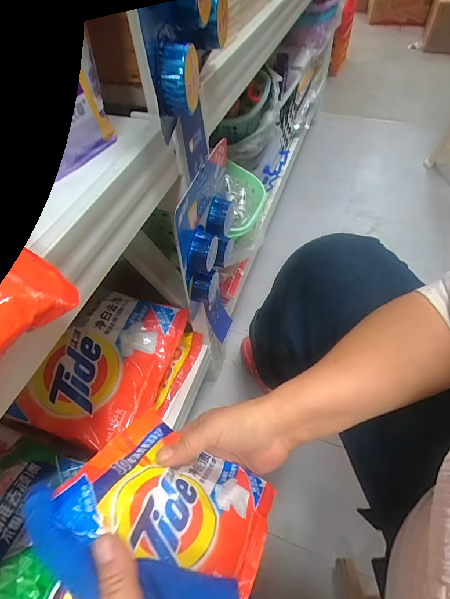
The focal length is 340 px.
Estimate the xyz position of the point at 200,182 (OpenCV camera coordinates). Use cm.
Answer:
(-2.9, -14.3, 41.3)

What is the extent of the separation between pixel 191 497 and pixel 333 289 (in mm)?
251

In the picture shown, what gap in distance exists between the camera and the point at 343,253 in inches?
15.10

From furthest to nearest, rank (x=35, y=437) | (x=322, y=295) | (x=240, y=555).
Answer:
(x=35, y=437) > (x=322, y=295) > (x=240, y=555)

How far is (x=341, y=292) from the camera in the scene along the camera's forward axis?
14.80 inches

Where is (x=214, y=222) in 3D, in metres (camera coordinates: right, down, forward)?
(-0.015, -0.113, 0.492)

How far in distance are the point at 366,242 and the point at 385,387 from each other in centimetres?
17.6

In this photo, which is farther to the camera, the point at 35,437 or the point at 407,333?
the point at 35,437

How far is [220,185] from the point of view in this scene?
489 mm

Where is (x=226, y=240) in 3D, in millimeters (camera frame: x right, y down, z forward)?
(2, -95, 543)

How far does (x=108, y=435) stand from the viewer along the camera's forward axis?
1.626 ft

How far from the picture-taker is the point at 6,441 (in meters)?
0.501

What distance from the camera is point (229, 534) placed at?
27.7 cm

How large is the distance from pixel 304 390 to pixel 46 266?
0.778 feet

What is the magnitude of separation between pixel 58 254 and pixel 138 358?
344mm

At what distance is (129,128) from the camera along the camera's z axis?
0.338 m

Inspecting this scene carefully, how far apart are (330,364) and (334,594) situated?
0.496m

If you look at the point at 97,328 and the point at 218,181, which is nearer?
the point at 218,181

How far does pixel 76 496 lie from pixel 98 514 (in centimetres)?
2.2

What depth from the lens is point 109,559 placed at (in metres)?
0.220

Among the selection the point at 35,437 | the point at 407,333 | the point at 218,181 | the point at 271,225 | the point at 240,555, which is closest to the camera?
the point at 240,555

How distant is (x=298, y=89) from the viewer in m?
1.050

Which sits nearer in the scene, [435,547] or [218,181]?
[435,547]
